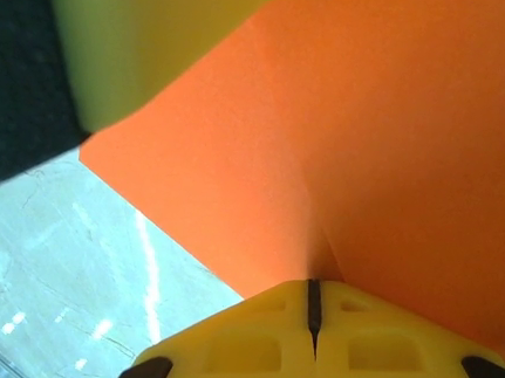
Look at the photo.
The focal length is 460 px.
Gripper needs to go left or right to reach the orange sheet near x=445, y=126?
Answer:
right
